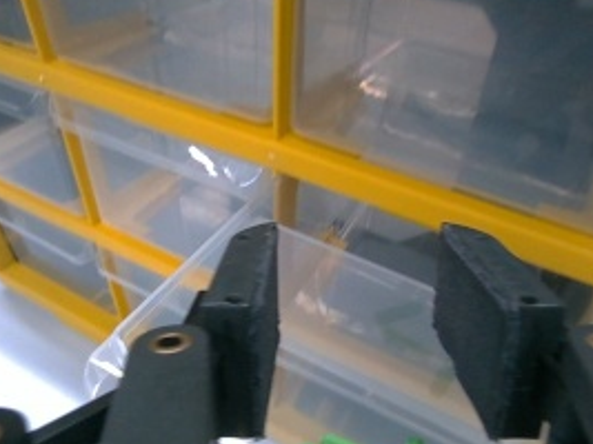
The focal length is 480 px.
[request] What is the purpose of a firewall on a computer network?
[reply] A firewall monitors network traffic and blocks connections that its security rules do not permit.
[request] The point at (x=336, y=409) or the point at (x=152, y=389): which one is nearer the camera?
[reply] the point at (x=152, y=389)
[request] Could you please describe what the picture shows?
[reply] A black two-fingered gripper is positioned in front of a yellow-framed unit of transparent drawers, one of which is pulled open.
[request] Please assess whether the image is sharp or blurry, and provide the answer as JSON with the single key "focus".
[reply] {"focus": "blurry"}
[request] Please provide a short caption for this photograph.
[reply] Gripper at an open clear drawer
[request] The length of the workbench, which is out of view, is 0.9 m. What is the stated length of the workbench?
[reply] The stated length of the workbench is 0.9 m.
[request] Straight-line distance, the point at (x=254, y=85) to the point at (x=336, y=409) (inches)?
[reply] 7.7in
